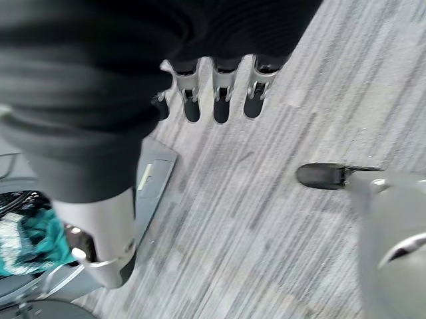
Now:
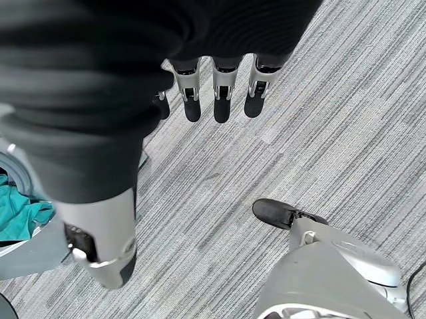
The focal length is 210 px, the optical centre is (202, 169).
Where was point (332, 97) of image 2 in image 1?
[356, 37]
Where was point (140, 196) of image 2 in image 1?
[180, 193]
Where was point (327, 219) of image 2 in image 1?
[381, 168]
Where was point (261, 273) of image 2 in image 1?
[321, 238]
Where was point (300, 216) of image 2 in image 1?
[352, 171]
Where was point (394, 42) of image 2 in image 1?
out of view
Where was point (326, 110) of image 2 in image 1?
[353, 53]
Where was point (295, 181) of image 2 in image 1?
[337, 137]
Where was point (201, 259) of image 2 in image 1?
[255, 238]
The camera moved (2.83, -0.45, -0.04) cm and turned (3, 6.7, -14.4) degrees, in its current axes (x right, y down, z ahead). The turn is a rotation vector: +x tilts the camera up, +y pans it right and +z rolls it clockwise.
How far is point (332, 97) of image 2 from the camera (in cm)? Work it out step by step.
In image 1: (356, 37)
Lens distortion: small
With the camera's turn undone = (356, 37) rotated by (-3, -6.7, 14.4) degrees = (341, 96)
Shift in x = 341 - 332 = 9 px, too small to triangulate
Depth by eye ≈ 56.1 cm
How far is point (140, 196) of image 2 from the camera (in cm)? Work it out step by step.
In image 1: (180, 193)
Lens distortion: small
With the camera's turn undone = (180, 193) rotated by (-3, -6.7, 14.4) degrees = (148, 195)
Shift in x = 148 - 140 = 8 px, too small to triangulate
Depth by eye ≈ 70.9 cm
